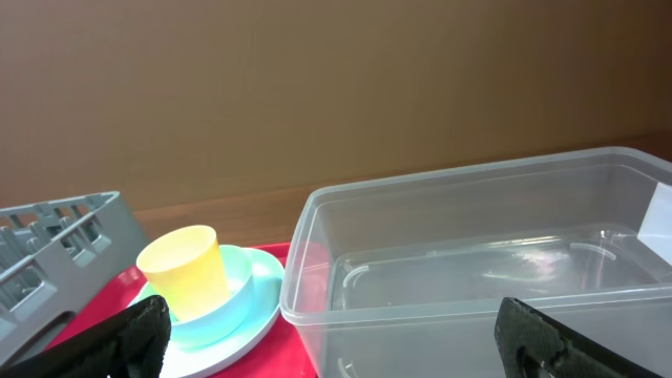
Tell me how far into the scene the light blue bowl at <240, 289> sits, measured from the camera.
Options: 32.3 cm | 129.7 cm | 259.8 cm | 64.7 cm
32.3 cm
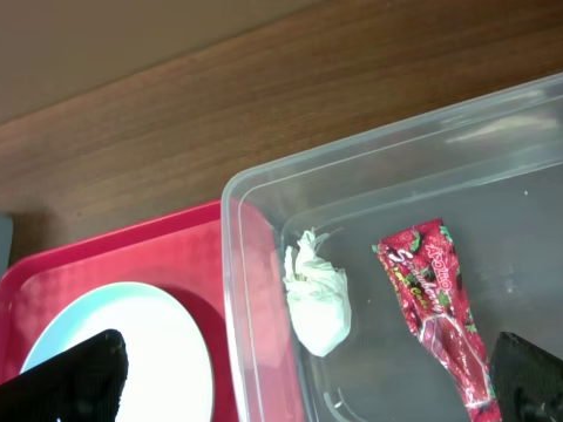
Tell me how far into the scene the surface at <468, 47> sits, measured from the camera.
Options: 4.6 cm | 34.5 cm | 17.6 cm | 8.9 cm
34.5 cm
